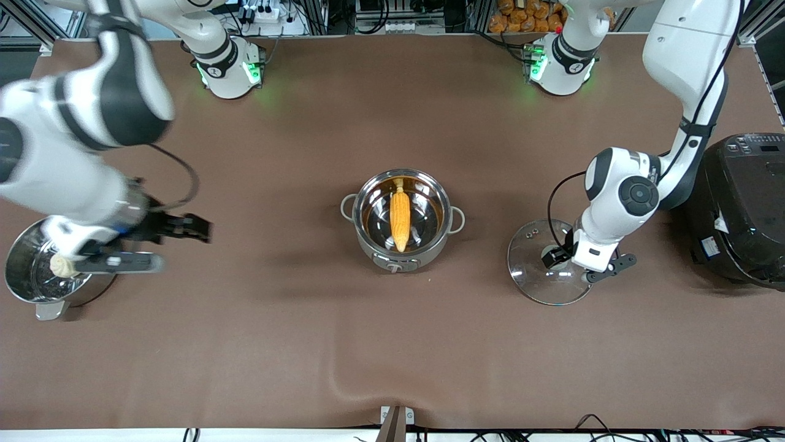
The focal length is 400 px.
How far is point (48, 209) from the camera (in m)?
0.453
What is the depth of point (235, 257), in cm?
110.1
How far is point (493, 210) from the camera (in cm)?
113.2
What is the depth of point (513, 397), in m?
0.965
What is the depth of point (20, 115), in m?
0.423
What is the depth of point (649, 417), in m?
0.944
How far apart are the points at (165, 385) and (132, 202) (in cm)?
65.1
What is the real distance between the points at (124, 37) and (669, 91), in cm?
143.5
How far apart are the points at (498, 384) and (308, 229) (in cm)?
63.2
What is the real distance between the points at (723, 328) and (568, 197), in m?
0.489
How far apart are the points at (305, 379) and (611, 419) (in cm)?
73.3
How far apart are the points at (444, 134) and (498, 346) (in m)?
0.624
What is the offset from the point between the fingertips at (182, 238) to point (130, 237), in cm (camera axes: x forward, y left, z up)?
-14.6, 0.0, 0.8
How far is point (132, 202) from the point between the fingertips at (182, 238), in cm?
20.7
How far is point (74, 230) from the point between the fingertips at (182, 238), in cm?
21.8
